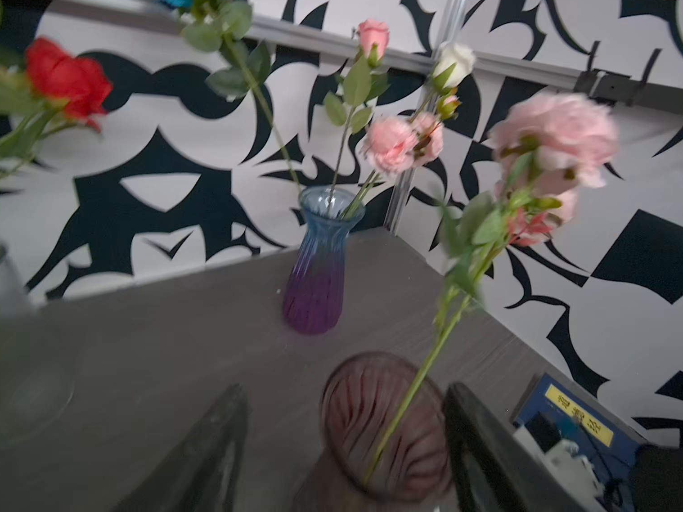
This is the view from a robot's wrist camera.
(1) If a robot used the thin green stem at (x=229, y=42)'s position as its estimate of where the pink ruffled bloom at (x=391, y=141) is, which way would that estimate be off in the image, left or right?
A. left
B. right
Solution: A
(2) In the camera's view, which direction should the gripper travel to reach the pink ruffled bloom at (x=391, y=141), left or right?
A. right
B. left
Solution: A
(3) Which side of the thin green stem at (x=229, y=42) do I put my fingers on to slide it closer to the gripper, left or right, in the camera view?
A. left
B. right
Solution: A
